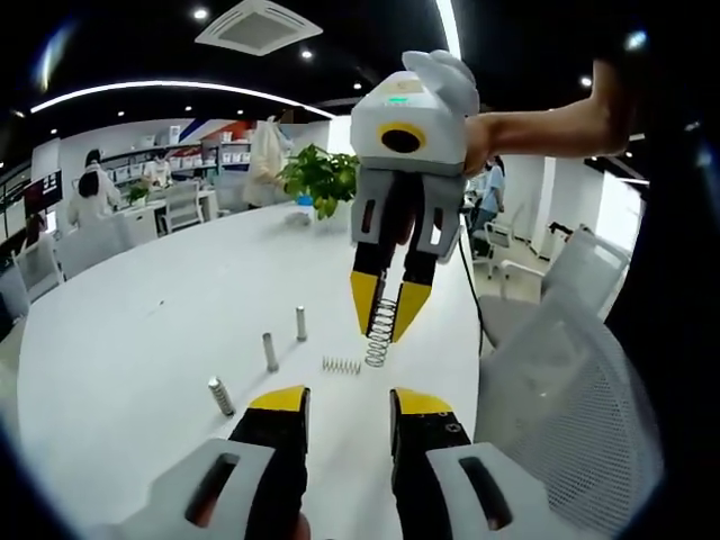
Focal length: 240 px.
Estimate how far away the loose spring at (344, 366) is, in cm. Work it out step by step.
True size ≈ 5.2 cm
Opposite edges: (322, 363), (360, 369)
Size in the image = √((360 - 322)² + (369 - 363)²) = 38 px
Distance from the camera = focal length · true size / size in the image = 240 · 5.2 / 38 = 32.8 cm
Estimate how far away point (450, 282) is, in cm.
56.6
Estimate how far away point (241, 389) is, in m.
0.250
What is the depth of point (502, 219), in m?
4.425
